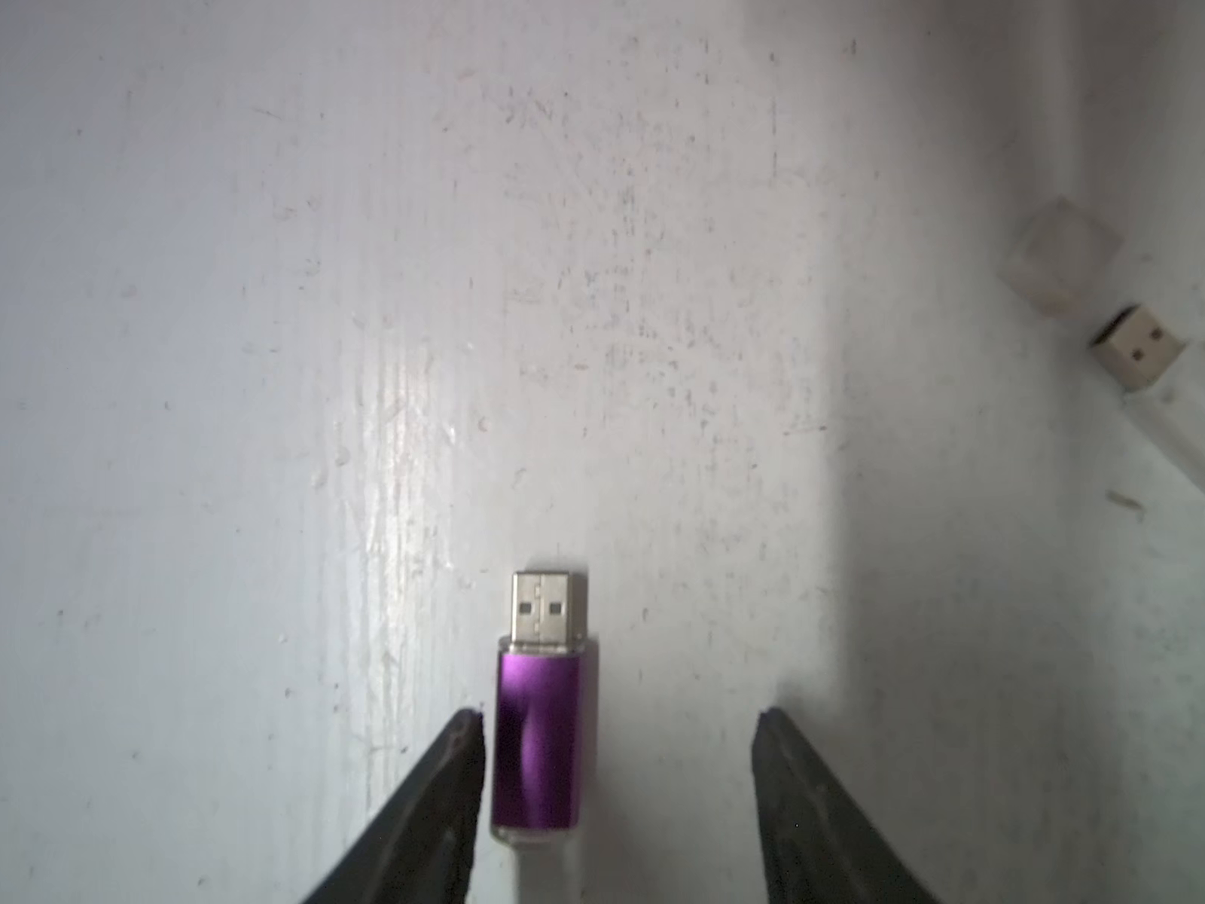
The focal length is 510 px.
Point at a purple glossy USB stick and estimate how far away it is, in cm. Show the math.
Position in the image: (533, 752)
Edges: (495, 703), (584, 708)
Span in pixels = sqrt((584 - 495)**2 + (708 - 703)**2) = 89 px
Real span ~ 1.7 cm
Distance from the camera = focal length * real span / span in pixels = 510 * 1.7 / 89 = 9.7 cm
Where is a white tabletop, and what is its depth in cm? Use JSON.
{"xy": [213, 313], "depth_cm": 11.4}
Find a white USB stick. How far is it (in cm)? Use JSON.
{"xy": [1190, 438], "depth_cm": 10.4}
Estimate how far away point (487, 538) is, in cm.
11.0
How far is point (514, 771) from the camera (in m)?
0.099
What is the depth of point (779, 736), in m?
0.085
